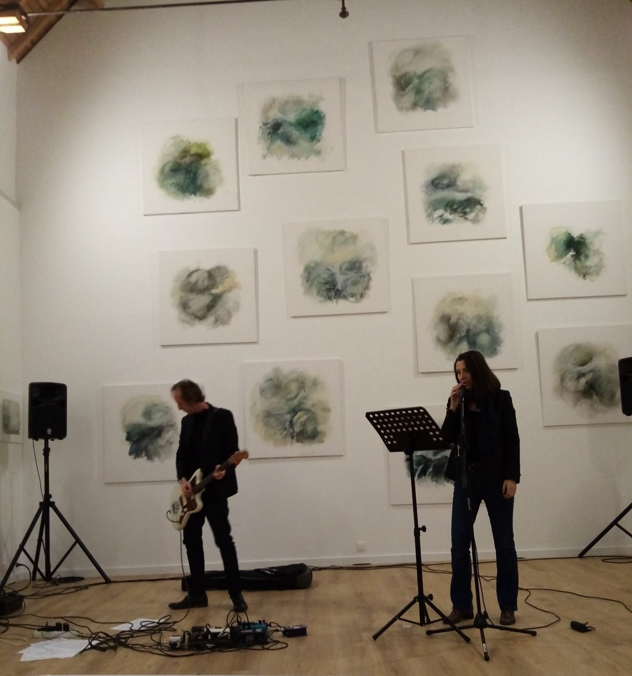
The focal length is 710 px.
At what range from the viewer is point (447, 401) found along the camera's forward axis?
6629 millimetres

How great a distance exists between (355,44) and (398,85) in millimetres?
625

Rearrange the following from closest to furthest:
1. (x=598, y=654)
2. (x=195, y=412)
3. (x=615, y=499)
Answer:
(x=598, y=654)
(x=195, y=412)
(x=615, y=499)

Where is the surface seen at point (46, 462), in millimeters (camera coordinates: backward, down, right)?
(-6195, 1084, -2341)

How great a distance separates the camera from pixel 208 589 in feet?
18.4

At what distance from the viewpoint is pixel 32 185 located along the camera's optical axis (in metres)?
7.09

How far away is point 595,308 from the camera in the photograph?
22.0ft

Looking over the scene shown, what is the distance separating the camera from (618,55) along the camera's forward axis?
7.10m

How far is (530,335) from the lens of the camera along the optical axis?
6699mm

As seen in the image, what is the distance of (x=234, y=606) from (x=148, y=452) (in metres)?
2.33

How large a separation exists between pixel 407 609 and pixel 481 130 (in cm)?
483

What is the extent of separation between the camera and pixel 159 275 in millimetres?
6887

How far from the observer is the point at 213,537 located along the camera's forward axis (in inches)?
249

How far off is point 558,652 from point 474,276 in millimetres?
3932

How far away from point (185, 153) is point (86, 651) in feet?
15.7

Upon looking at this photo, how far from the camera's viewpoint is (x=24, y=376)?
680 centimetres

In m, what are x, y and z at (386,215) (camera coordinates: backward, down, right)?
(-6.91, -1.19, 0.68)

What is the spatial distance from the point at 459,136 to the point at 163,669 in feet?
18.0

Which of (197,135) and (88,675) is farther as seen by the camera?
(197,135)

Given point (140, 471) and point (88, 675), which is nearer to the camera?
point (88, 675)

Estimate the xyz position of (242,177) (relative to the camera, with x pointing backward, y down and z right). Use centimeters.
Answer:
(-702, -159, -73)

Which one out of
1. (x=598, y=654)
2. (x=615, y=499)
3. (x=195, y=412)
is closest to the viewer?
(x=598, y=654)

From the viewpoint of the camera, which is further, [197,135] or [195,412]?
[197,135]
